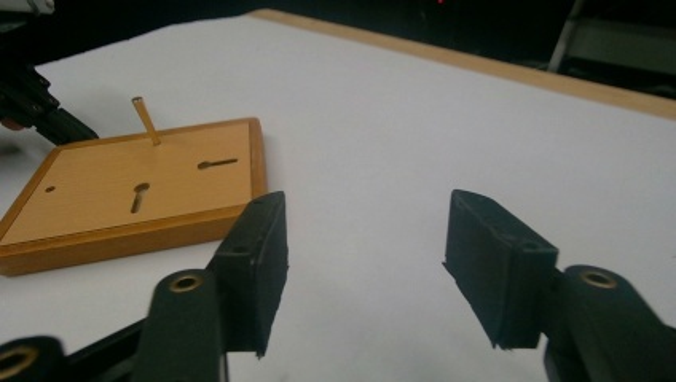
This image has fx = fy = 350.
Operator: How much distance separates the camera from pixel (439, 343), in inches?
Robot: around 7.0 inches
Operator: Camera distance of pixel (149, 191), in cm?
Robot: around 23.9 centimetres
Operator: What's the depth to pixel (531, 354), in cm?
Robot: around 17.2 centimetres
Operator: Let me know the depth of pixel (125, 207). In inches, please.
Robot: around 8.9 inches
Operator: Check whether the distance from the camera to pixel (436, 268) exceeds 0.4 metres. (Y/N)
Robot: N
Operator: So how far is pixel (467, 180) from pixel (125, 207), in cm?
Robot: around 24.6 centimetres
